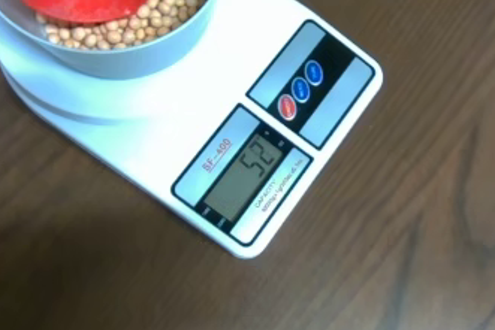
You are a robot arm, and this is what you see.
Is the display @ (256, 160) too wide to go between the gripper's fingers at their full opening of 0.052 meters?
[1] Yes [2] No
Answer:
2
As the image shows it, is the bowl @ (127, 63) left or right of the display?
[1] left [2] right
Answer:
1
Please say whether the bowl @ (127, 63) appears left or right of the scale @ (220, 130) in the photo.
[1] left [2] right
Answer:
1
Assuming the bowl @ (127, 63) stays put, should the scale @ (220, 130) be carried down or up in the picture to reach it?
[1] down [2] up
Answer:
2
